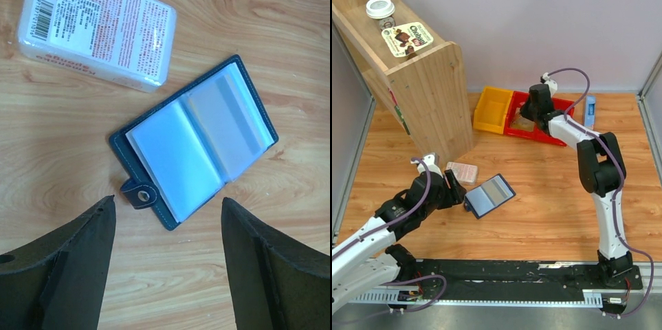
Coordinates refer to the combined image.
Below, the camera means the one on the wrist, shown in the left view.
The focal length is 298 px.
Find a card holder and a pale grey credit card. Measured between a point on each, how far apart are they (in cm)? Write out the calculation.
Card holder: at (197, 137), depth ≈ 27.5 cm
Pale grey credit card: at (232, 113), depth ≈ 29.0 cm
Difference in the image plane ≈ 4.4 cm
Depth difference = 29.0 - 27.5 = 1.5 cm
Total distance = √(difference in the image plane² + depth difference²) = √(4.4² + 1.5²) = 4.6 cm
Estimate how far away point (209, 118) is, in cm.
27.9
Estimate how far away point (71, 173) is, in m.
0.239
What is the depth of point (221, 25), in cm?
29.6
